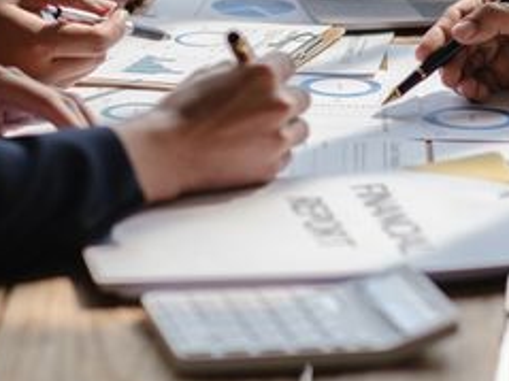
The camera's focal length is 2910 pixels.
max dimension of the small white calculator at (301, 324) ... 0.17 m
